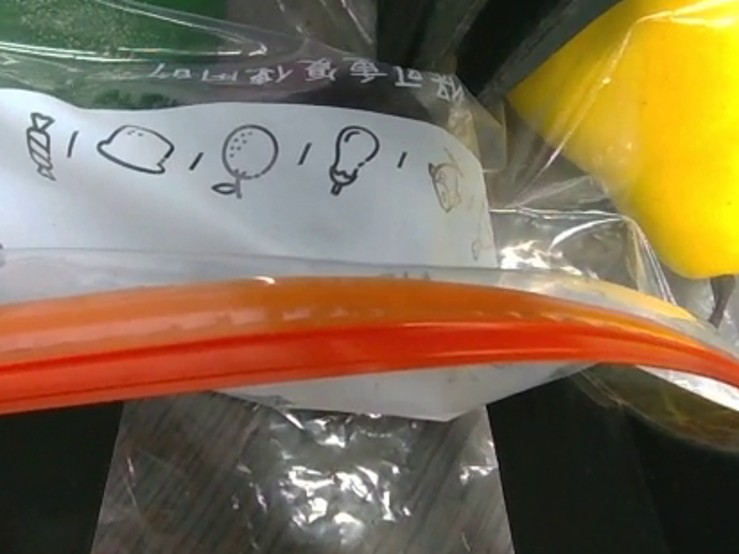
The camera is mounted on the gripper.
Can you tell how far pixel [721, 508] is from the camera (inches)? 2.6
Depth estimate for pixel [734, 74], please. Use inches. 5.3
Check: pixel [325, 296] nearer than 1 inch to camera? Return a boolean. False
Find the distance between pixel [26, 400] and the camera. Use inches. 2.8
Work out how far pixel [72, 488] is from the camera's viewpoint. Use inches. 4.4
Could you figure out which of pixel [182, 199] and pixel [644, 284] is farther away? pixel [644, 284]
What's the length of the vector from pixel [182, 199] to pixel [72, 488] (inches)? 2.0
